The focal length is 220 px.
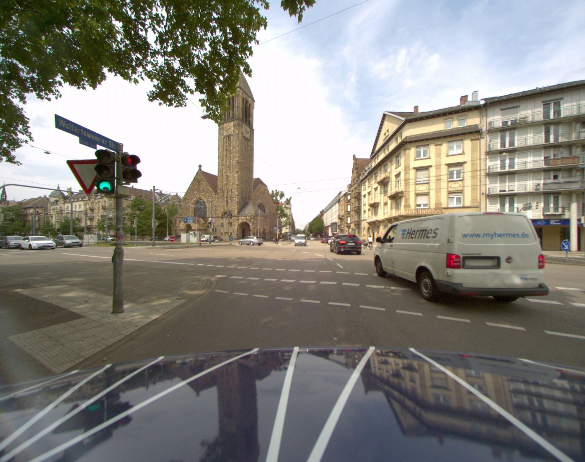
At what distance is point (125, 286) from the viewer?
280 inches

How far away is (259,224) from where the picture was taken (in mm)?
58618

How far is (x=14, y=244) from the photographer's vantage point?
26.1 meters

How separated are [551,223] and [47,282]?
141ft

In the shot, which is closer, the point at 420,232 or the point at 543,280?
the point at 543,280

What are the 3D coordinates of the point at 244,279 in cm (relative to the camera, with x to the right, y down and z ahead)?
(-183, 188, 860)

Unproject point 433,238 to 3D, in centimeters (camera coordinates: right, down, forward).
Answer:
(307, 16, 483)

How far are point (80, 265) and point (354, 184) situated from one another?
6041 cm

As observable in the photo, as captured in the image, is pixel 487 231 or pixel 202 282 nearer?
pixel 487 231

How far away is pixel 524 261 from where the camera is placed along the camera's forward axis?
3.72 meters

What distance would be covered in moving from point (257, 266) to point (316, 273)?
11.2ft

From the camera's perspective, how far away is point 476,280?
3753 mm

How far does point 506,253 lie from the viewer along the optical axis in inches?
148

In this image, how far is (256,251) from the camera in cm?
2121

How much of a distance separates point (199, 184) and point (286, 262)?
60497mm

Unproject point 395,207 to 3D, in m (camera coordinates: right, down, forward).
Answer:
(16.69, -3.84, 35.98)

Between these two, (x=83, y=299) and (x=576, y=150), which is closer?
(x=83, y=299)

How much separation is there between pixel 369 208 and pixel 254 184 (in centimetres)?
3797

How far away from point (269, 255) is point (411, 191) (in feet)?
81.7

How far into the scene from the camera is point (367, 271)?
1067cm

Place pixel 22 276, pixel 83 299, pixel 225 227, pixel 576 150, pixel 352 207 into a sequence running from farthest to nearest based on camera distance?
pixel 352 207 → pixel 225 227 → pixel 576 150 → pixel 22 276 → pixel 83 299

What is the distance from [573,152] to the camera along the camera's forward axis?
25445 millimetres

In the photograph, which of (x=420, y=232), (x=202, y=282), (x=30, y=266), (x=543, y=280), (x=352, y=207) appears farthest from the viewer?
(x=352, y=207)
